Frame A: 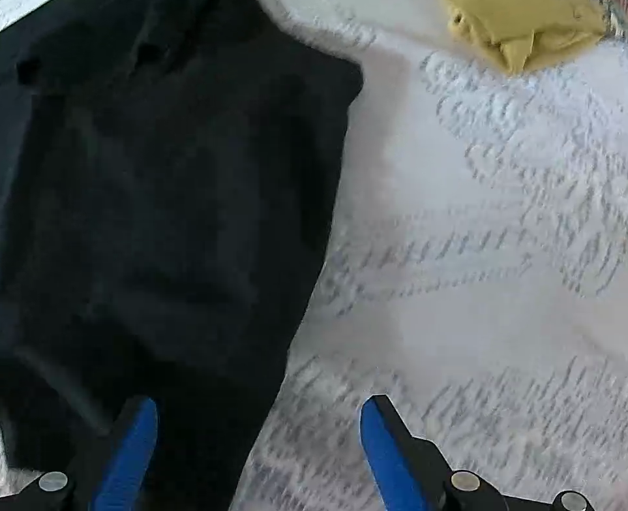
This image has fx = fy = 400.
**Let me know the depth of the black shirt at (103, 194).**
0.166 m

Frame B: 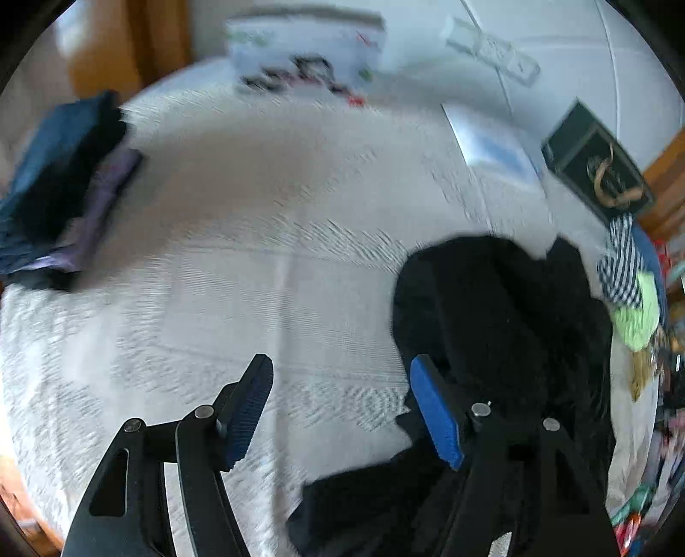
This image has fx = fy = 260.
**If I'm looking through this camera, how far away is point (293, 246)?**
0.209 m

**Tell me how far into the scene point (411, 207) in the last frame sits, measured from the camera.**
0.243 m

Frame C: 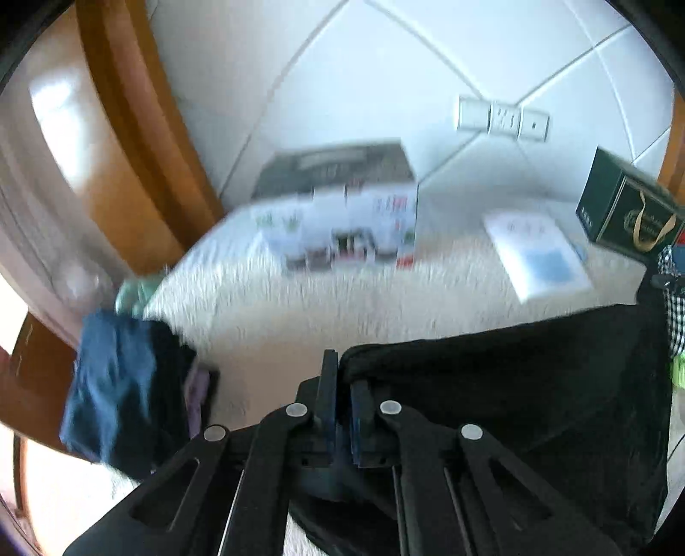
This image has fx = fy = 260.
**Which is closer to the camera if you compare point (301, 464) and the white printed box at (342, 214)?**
point (301, 464)

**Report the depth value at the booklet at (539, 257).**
0.318 m

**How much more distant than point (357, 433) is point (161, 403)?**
0.124 m

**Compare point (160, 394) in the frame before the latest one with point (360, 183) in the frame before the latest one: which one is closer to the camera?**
point (160, 394) in the frame before the latest one

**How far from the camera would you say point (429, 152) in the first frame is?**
0.164 m

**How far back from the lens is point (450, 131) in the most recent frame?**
0.456 m

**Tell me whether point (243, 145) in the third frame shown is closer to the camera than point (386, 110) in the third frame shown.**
no

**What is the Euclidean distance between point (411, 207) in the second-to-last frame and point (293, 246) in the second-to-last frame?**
0.121 m

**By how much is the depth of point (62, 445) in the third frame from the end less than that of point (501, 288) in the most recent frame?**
0.177 m

